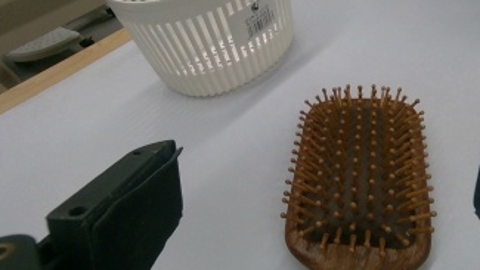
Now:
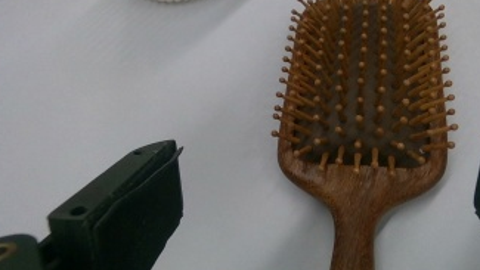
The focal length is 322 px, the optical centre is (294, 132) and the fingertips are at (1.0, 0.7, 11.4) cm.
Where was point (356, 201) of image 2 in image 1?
out of view
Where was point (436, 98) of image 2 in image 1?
[419, 188]
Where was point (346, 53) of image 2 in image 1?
[343, 149]
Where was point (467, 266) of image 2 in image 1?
out of view
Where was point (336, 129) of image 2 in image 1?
[334, 213]
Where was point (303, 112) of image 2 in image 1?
[307, 198]
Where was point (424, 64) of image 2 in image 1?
[409, 159]
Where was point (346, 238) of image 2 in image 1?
out of view
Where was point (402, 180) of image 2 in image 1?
[392, 260]
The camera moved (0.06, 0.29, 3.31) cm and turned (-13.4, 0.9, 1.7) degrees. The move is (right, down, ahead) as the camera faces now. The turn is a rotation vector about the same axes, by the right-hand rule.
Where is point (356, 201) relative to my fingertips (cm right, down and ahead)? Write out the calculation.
Same point in image 1: out of view, so can't triangulate
Depth by eye ~ 14.3 cm
Right of the camera = (x - centre x) * depth / focal length = (356 - 294) * 14.3 / 322 = 2.8 cm
Down from the camera = (y - centre y) * depth / focal length = (201 - 132) * 14.3 / 322 = 3.1 cm
From the fingertips = (right, down, depth) - fingertips = (2.8, 3.1, 14.3) - (1.0, 0.7, 11.4) = (1.8, 2.4, 2.9) cm
If I closed now, would that point be between the fingertips? no
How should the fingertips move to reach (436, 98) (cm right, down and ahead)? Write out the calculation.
Same point in image 1: (419, 188)
Lens distortion: small
With the camera's turn undone = (419, 188) rotated by (13.4, -0.9, -1.7) degrees = (412, 108)
Shift in x = 412 - 436 = -24 px
Pixels from centre = 412 - 294 = 118 px
Depth = (focal length * move right - pixels from centre * move ahead) / shift = (322 * 0.06 - 118 * 3.31) / (-24) = (19.32 - 390.58) / (-24) = -371.26 / (-24) = 15.5 cm
Right of the camera = (x - centre x) * depth / focal length = (436 - 294) * 15.5 / 322 = 6.8 cm
Down from the camera = (y - centre y) * depth / focal length = (98 - 132) * 15.5 / 322 = -1.6 cm
From the fingertips = (right, down, depth) - fingertips = (6.8, -1.6, 15.5) - (1.0, 0.7, 11.4) = (5.8, -2.3, 4.1) cm
If I closed now, would that point be between the fingertips? no
